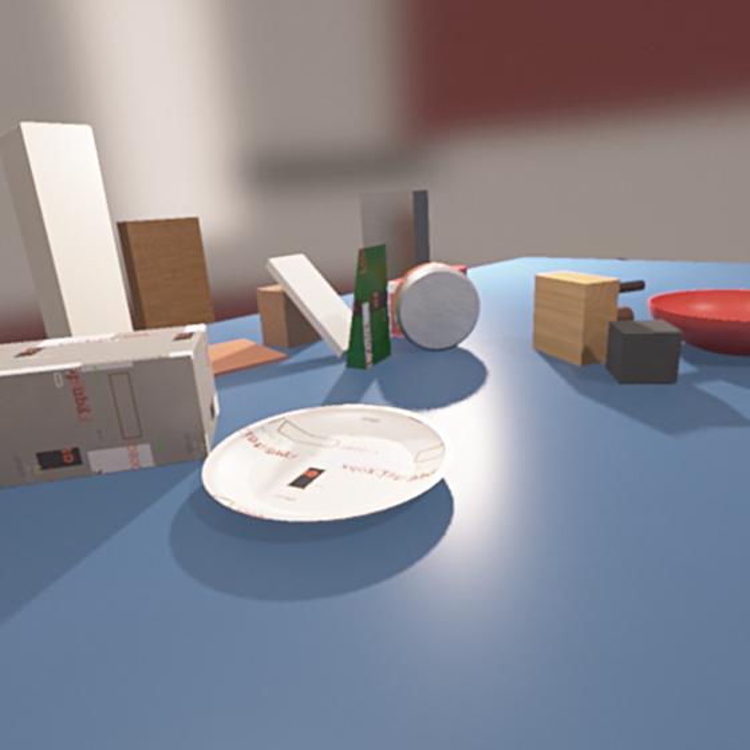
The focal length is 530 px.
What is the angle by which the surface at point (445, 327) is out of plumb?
~0°
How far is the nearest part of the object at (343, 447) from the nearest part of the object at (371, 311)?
~12.6 cm
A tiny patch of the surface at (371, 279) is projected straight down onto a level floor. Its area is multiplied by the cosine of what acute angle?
~90°
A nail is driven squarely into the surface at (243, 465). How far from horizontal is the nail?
~67°
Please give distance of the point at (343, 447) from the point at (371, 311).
~19.1 cm
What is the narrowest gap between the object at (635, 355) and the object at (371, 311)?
~19.7 cm
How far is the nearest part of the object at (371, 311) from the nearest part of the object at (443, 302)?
~0.6 cm
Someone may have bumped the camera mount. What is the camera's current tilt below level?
~18°
